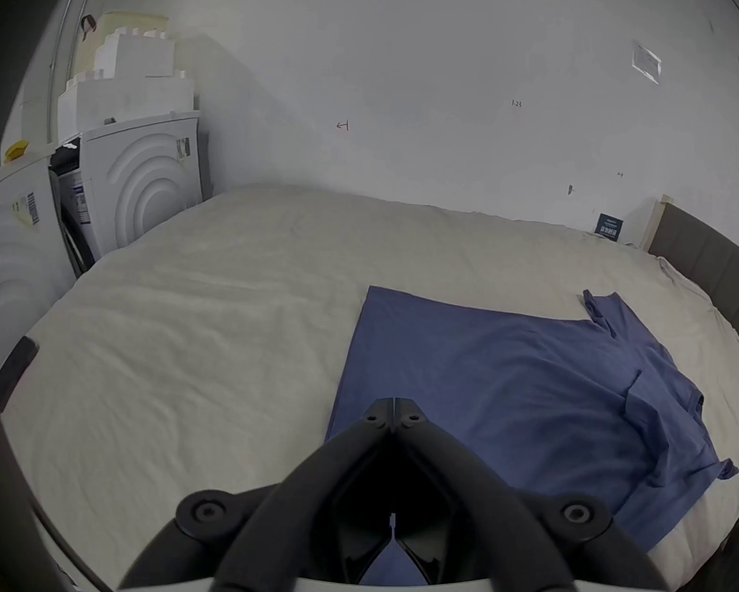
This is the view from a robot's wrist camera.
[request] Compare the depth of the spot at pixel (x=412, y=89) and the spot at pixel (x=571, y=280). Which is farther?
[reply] the spot at pixel (x=412, y=89)
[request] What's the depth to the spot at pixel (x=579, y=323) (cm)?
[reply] 39cm
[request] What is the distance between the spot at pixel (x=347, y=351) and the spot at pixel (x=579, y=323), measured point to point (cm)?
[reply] 41cm
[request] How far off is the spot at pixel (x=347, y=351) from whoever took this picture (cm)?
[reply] 34cm
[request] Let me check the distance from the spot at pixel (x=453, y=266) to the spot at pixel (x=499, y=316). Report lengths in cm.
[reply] 17cm
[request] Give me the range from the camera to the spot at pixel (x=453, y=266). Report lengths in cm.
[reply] 55cm
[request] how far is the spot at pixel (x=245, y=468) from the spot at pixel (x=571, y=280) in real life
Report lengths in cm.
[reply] 73cm
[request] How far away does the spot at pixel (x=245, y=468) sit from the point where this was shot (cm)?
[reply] 21cm
